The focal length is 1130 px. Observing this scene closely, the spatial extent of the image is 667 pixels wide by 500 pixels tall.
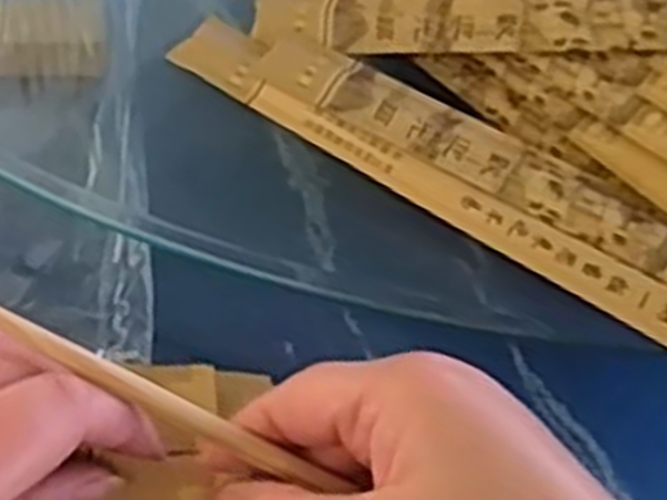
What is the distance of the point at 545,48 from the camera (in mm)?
414

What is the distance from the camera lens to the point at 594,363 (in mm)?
413

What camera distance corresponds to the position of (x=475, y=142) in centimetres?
40.3

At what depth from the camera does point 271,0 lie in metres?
0.44

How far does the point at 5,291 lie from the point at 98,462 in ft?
0.33

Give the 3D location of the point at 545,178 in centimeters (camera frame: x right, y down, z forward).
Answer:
(6.9, -2.4, 39.5)

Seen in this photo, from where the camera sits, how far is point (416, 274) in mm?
421

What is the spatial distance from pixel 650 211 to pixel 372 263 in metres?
0.09

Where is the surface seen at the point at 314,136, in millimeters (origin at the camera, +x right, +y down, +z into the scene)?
(-8, -41, 411)

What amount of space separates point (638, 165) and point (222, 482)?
0.18m

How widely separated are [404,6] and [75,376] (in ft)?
0.67

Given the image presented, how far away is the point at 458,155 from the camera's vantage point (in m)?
0.40

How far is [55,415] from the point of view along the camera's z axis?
11.12 inches

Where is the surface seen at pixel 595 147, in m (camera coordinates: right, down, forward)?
(0.088, -0.035, 0.409)

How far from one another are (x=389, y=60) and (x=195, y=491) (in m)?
0.19

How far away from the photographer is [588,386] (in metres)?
0.41

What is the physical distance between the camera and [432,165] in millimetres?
400

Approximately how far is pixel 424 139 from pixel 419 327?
2.59 inches
